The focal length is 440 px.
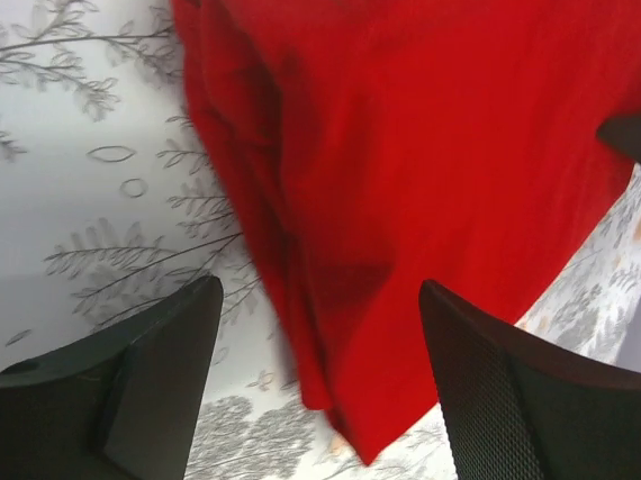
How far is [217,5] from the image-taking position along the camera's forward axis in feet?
0.350

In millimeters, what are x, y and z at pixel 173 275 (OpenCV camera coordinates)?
(-47, 12, 142)

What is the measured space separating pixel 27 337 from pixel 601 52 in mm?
293

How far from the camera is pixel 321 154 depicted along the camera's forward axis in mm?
127

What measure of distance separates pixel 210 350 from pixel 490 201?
0.473 feet

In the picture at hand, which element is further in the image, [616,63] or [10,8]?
[616,63]

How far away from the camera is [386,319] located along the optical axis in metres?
0.177

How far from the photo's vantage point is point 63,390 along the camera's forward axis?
2.44 inches

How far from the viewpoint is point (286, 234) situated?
0.152 m

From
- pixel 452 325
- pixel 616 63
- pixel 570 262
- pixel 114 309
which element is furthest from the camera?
pixel 570 262

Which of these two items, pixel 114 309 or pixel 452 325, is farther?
pixel 114 309

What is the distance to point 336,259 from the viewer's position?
154 mm

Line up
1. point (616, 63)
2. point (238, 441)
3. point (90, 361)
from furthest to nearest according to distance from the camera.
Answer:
point (616, 63) → point (238, 441) → point (90, 361)

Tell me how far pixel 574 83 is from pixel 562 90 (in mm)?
12

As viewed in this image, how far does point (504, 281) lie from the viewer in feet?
0.788

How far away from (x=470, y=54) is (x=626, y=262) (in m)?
0.412

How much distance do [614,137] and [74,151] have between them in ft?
0.907

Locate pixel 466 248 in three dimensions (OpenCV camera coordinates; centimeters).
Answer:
(6.7, 0.4, 20.3)

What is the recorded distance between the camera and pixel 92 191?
118mm

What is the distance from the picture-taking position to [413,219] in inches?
6.46

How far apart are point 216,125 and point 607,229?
15.16 inches

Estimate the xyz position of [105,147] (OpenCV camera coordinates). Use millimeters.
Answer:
(-57, -24, 116)

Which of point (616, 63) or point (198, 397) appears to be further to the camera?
point (616, 63)
